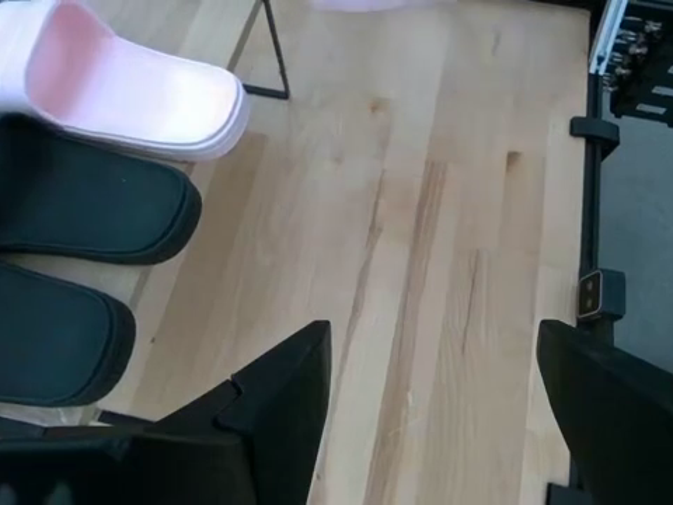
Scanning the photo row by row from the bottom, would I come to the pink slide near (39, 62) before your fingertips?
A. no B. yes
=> A
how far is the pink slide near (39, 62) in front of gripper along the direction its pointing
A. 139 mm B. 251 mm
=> B
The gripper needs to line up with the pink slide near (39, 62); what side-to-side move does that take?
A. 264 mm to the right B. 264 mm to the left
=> B
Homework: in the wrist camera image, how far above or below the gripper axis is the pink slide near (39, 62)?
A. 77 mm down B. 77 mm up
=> B
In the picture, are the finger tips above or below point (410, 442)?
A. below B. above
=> B
